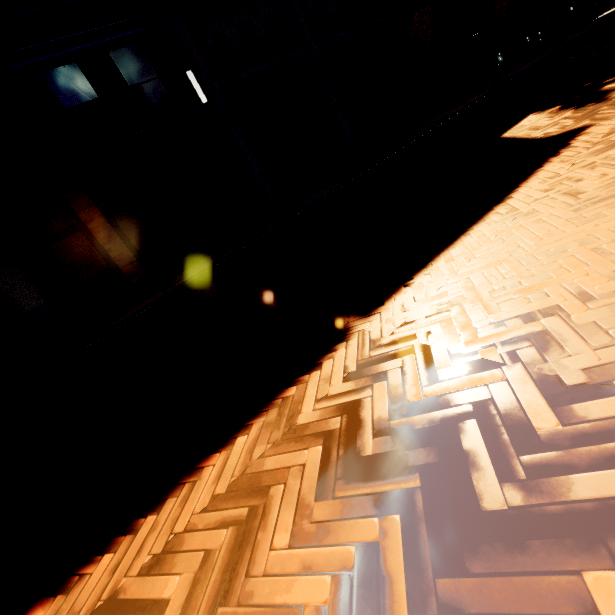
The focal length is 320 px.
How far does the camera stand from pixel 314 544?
115cm

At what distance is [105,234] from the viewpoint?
29.4 ft

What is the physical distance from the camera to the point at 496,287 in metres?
1.94

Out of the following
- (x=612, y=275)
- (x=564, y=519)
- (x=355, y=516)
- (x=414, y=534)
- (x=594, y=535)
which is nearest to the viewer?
(x=594, y=535)

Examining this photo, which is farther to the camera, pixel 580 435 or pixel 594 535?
pixel 580 435

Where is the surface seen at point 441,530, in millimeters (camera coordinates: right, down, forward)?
(425, 707, 1000)

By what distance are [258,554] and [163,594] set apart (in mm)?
437

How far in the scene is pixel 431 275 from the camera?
247 centimetres

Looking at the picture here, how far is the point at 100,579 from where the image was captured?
1.49m

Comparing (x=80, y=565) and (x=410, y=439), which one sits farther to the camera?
(x=80, y=565)

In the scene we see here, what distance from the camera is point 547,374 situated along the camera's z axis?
1.28 meters

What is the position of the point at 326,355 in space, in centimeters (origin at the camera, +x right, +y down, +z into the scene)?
(13, 34, 221)

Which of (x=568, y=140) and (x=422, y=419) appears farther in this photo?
(x=568, y=140)

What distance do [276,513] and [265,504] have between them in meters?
0.09

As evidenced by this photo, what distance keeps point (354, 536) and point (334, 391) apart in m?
0.80

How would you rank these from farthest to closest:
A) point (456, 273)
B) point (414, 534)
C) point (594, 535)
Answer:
point (456, 273) → point (414, 534) → point (594, 535)

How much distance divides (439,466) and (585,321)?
3.09 feet

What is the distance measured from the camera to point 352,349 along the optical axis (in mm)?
2117

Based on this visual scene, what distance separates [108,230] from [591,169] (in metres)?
10.2

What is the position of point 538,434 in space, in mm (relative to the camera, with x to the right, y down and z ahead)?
(806, 444, 1104)

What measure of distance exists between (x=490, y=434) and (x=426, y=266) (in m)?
1.70

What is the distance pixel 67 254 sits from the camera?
8.83 meters

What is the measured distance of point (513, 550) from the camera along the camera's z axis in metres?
0.88
